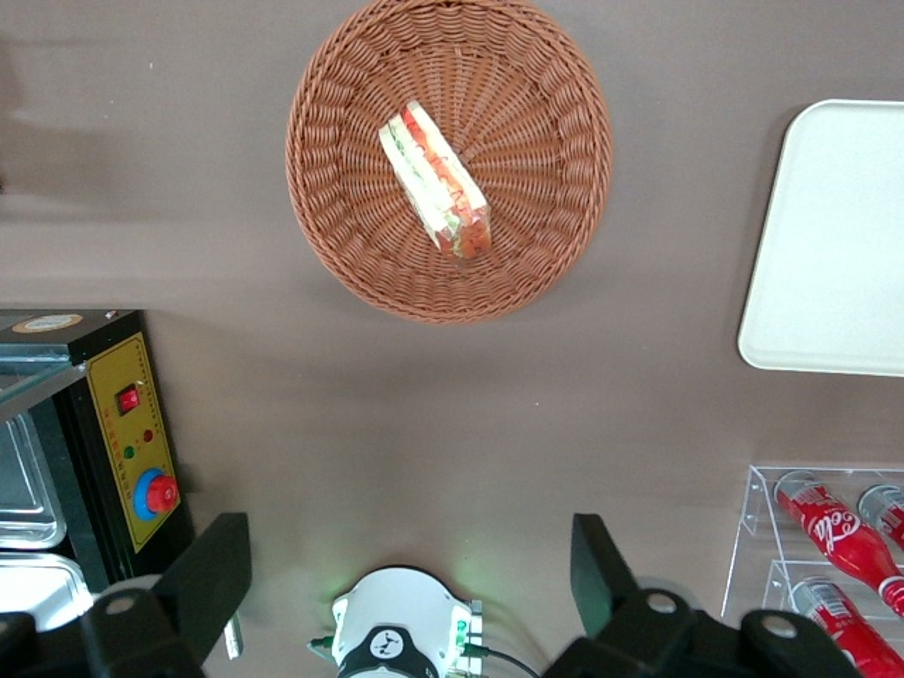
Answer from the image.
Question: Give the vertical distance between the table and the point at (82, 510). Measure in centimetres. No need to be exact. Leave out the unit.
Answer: 13

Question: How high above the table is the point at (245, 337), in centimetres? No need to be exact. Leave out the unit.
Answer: 0

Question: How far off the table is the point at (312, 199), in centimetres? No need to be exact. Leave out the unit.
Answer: 5

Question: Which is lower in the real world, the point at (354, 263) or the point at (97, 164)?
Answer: point at (97, 164)

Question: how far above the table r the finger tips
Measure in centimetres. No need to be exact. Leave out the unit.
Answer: 44

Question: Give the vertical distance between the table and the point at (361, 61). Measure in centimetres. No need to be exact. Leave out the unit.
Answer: 3

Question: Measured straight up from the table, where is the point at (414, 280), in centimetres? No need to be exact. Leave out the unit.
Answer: 2

